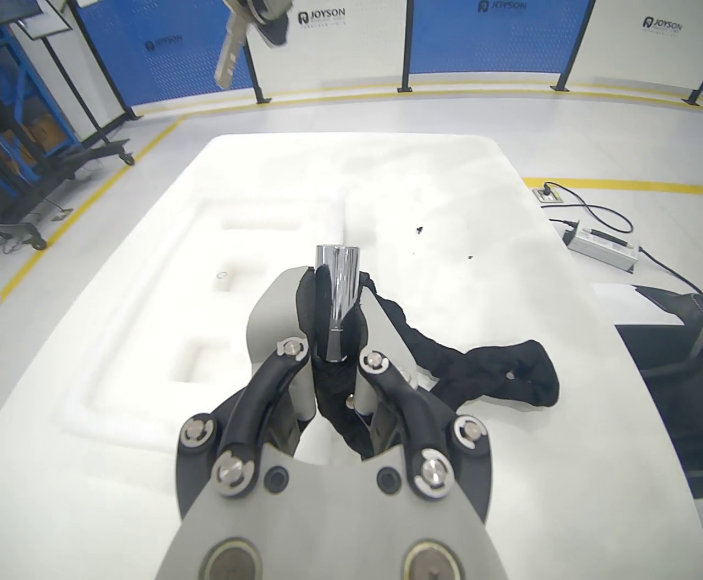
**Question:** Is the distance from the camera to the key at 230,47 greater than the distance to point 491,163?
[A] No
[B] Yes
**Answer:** [A] No

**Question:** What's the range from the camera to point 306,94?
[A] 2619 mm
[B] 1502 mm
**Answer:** [A] 2619 mm

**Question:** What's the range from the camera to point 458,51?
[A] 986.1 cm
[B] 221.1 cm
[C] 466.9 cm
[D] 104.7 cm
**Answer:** [B] 221.1 cm

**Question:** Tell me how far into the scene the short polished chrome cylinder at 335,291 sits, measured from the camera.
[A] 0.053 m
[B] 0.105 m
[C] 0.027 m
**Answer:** [B] 0.105 m

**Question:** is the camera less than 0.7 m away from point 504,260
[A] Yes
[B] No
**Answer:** [A] Yes

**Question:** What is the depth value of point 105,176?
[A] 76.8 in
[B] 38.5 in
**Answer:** [A] 76.8 in

